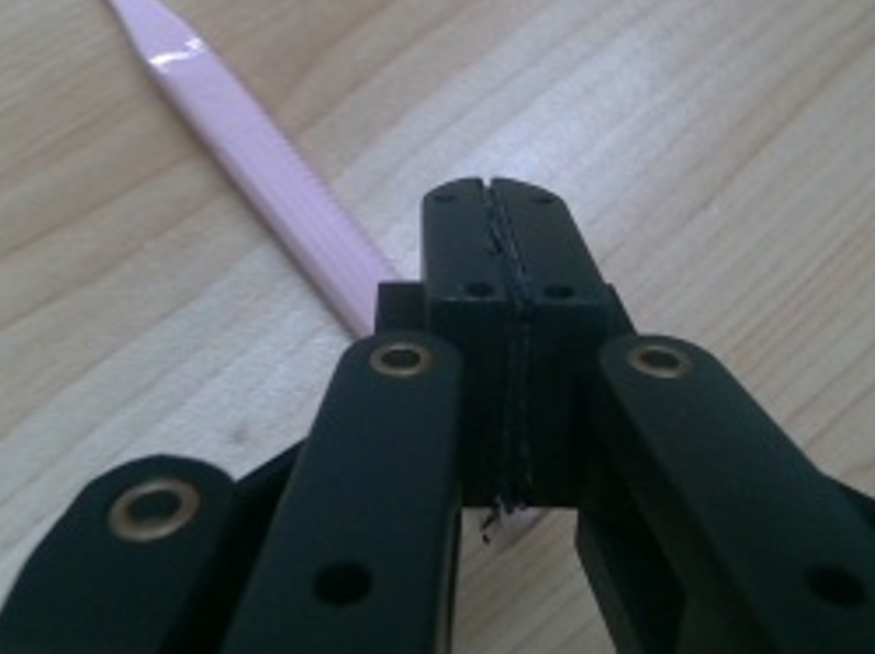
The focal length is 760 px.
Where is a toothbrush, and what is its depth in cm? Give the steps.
Pixel: (222, 134)
Opposite edges: (164, 89), (213, 49)
Apparent span = √((213 − 164)² + (89 − 49)²) = 63 px
Real span ≈ 1.3 cm
Distance from the camera = focal length × real span ÷ apparent span = 760 × 1.3 ÷ 63 = 15.7 cm
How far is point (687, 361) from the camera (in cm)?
7.6
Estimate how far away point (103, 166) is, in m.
0.144
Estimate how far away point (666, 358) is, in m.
0.078
